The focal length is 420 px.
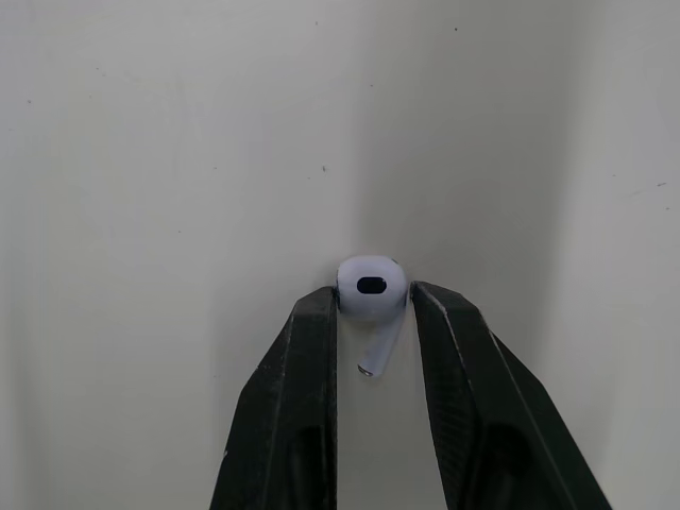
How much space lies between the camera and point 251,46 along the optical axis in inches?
3.45

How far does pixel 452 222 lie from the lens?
98mm

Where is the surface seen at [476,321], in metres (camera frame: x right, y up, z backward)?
(0.024, -0.011, -0.074)

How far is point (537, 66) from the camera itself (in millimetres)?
91

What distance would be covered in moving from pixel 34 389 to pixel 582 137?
151 mm

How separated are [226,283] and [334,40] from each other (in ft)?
0.198

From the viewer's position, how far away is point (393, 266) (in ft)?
0.317

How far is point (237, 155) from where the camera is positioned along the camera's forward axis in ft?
0.306

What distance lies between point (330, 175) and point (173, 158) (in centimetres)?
3.6

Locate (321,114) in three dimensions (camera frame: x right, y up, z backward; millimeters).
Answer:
(-5, 32, -91)

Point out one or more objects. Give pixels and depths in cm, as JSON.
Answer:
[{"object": "loose earbud", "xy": [371, 287], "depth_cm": 9.5}]

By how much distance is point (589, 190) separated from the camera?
98mm

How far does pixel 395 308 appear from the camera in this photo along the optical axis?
0.096 meters

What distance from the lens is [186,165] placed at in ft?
0.307

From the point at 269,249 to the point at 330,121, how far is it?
0.107ft
